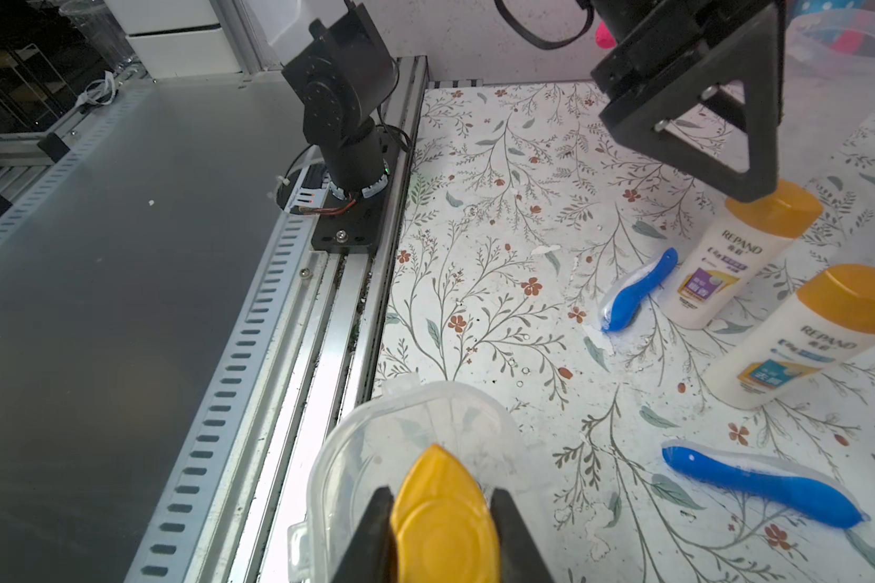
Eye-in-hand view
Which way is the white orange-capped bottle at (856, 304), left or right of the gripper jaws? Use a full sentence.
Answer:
To line up with the white orange-capped bottle at (856, 304), the gripper must shift right.
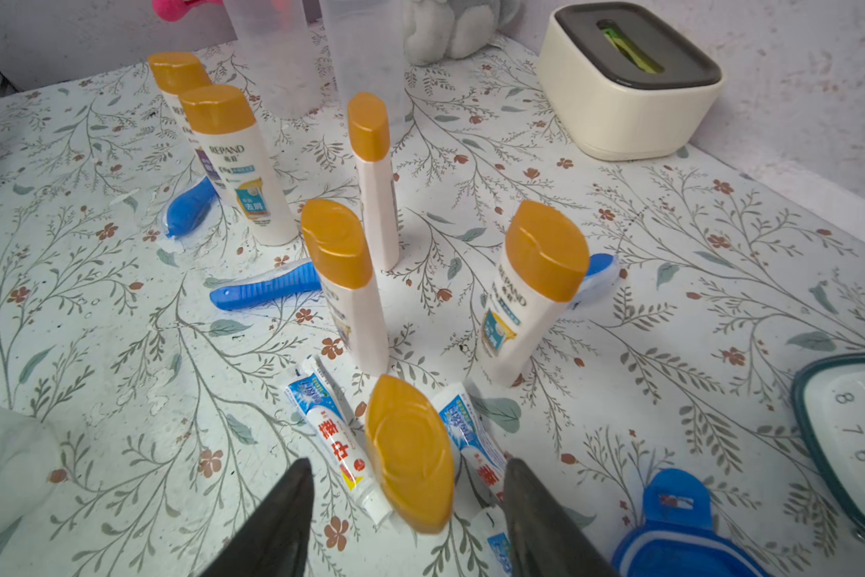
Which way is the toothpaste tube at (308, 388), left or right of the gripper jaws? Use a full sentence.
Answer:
To line up with the toothpaste tube at (308, 388), the gripper must shift left.
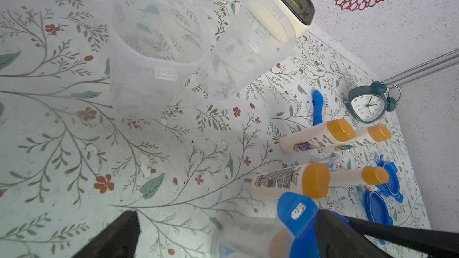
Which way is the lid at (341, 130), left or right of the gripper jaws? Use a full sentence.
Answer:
To line up with the lid at (341, 130), the gripper must shift right.
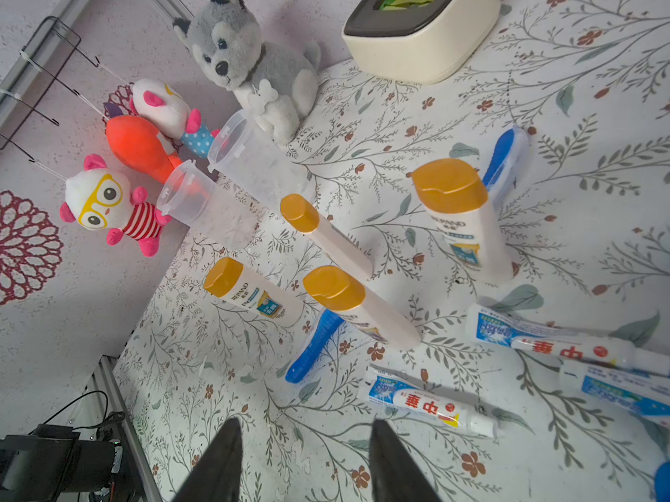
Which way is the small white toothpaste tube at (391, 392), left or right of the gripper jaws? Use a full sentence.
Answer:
To line up with the small white toothpaste tube at (391, 392), the gripper must shift right.
